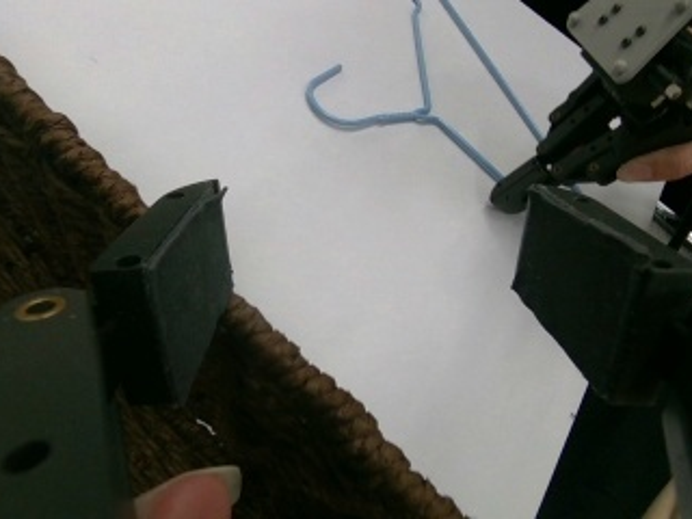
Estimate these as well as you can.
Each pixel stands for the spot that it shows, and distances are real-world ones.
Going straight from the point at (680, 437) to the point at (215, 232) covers 92 mm.
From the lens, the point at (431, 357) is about 258 mm away.
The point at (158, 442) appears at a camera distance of 188 mm.
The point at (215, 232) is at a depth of 101 mm.
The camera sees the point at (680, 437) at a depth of 72 mm.
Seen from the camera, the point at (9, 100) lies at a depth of 113 mm.
